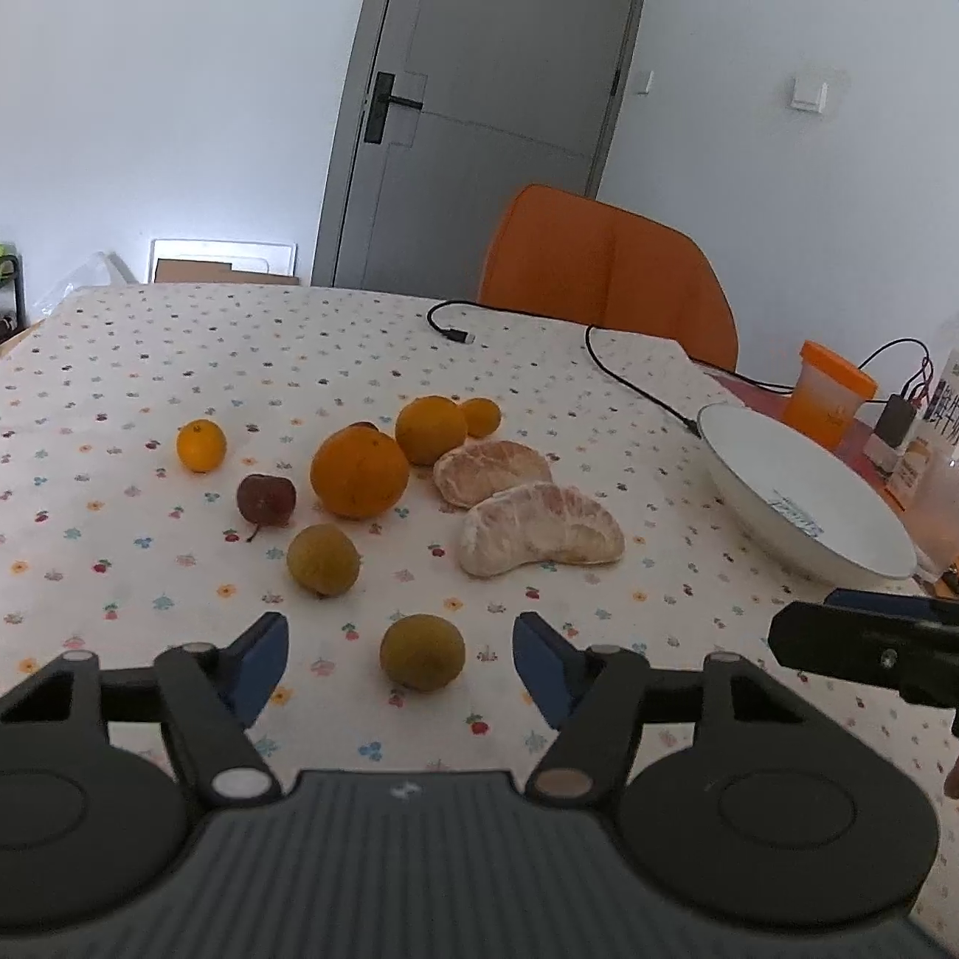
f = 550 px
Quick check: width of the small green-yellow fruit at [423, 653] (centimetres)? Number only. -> 2.8
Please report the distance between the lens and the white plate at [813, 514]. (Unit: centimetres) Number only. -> 34.6
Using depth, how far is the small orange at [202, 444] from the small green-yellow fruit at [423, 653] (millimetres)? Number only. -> 145
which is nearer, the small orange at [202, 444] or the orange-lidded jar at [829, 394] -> small orange
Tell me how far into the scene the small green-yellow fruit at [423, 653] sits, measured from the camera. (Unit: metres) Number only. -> 0.174
